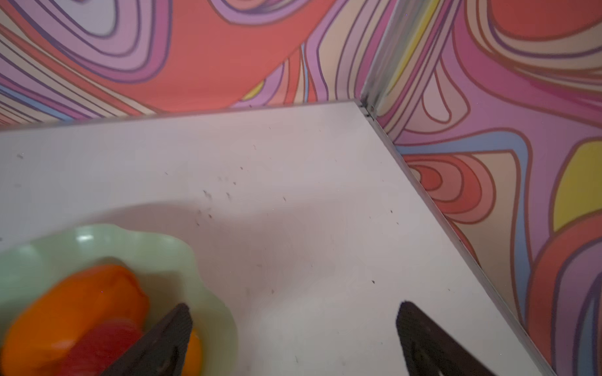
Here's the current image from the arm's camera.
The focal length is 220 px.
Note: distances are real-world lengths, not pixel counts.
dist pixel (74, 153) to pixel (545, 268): 0.614 m
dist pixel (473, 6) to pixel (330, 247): 0.352 m
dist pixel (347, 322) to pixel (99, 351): 0.202 m
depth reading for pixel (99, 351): 0.125 m
